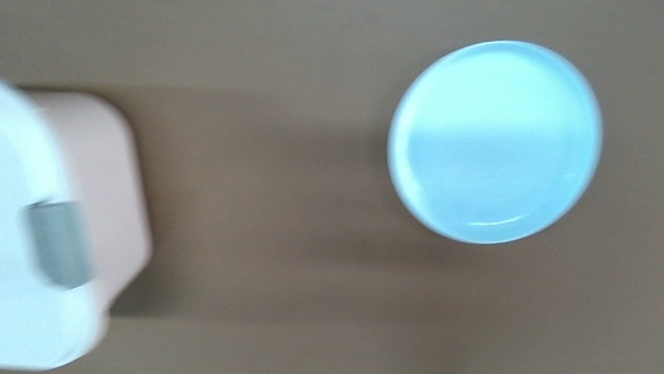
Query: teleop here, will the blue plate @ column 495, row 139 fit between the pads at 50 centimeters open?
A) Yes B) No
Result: A
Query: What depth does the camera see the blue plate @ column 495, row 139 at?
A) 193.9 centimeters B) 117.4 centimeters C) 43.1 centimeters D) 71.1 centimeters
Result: C
